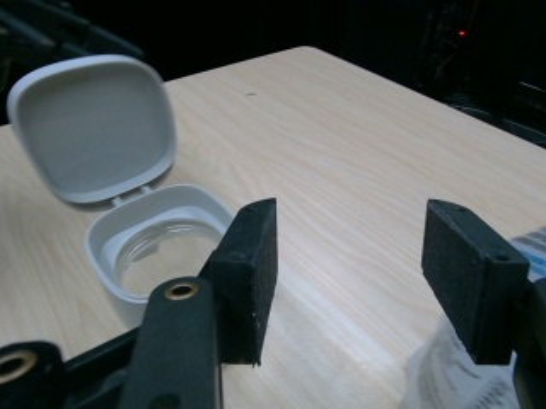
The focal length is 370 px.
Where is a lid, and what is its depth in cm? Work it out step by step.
Pixel: (87, 106)
Opposite edges: (72, 61), (117, 195)
Apparent size = sqrt((117 - 72)^2 + (195 - 61)^2) = 141 px
Actual size: about 7.6 cm
Distance = focal length * actual size / apparent size = 370 * 7.6 / 141 = 19.9 cm
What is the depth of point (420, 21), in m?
1.486
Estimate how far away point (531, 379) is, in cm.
6.9
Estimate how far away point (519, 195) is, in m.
0.415
